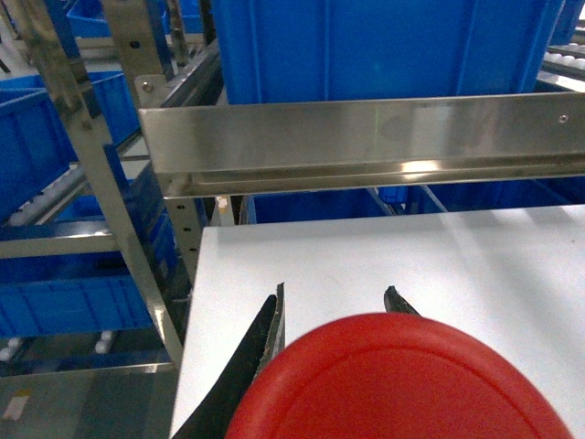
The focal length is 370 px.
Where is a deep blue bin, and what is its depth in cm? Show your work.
Location: (384, 47)
Opposite edges: (220, 52), (544, 52)
Apparent span = 544 - 220 = 324 px
True span ≈ 32.6 cm
Distance = focal length * true span / apparent span = 370 * 32.6 / 324 = 37.2 cm
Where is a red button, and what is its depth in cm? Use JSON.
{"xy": [402, 379], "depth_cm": 7.6}
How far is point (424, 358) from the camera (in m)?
0.072
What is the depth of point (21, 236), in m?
0.597
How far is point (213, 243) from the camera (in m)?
0.475
